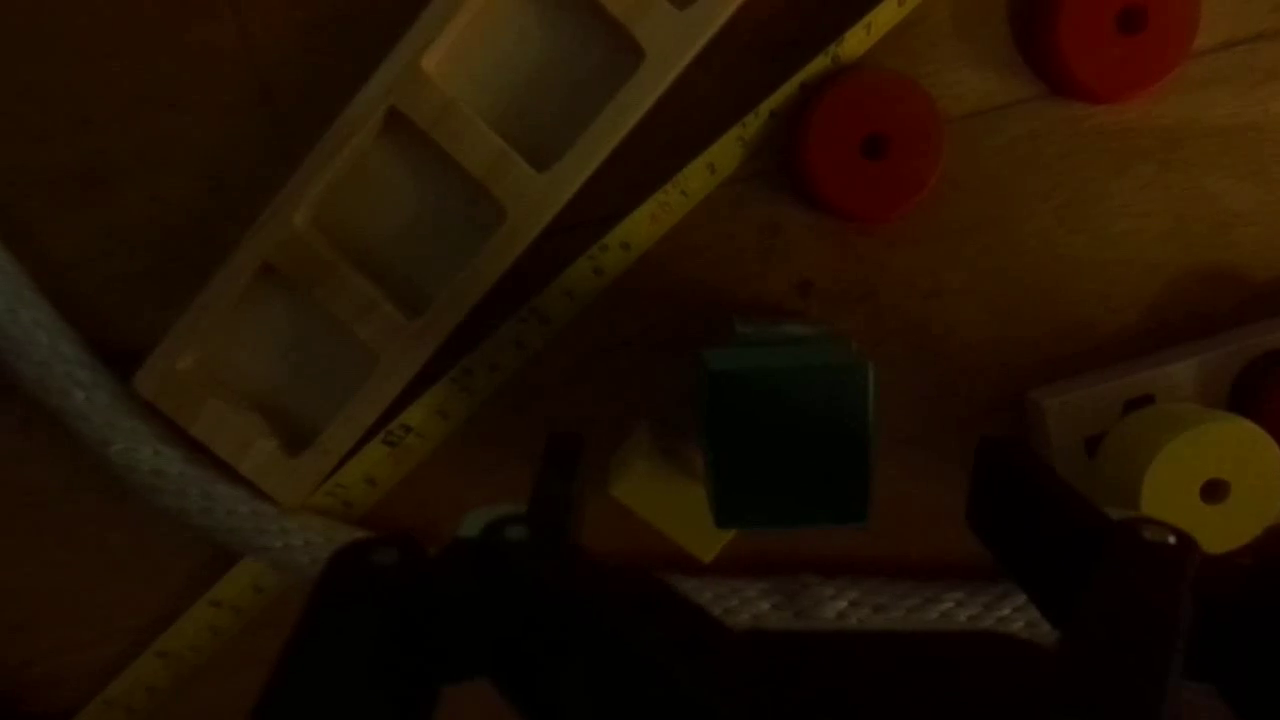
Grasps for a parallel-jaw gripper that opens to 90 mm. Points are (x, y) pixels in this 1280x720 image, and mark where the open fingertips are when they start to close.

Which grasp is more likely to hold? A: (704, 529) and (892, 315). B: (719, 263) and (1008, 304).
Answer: A

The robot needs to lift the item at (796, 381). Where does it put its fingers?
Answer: [[651, 410], [882, 400]]

